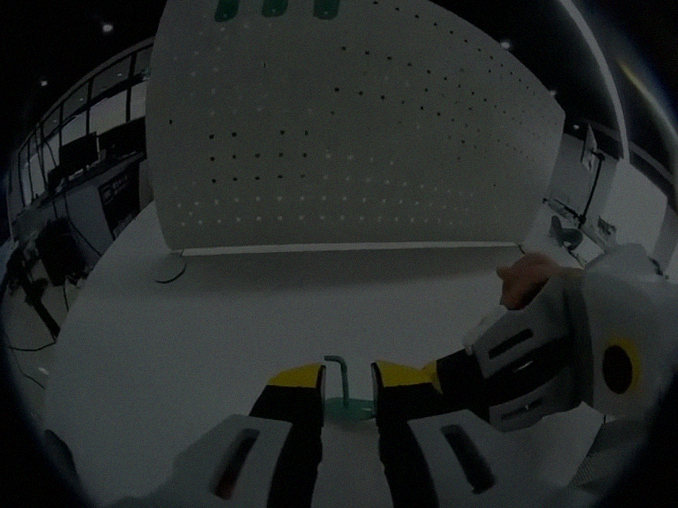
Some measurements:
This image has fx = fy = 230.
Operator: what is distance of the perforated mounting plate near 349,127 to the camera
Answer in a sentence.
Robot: I'd estimate 21.1 centimetres.
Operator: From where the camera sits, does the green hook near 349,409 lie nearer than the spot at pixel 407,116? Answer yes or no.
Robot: yes
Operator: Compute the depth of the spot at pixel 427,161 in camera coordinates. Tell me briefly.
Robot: 25.5 centimetres, roughly.
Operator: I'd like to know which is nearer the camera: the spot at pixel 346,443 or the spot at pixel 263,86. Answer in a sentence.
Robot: The spot at pixel 346,443 sits closer.
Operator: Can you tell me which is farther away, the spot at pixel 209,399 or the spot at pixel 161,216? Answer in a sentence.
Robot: The spot at pixel 161,216 is more distant.
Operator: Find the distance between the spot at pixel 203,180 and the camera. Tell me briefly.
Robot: 20.3 centimetres from the camera.
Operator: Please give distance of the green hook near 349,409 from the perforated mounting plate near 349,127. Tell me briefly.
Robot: About 25.7 centimetres.
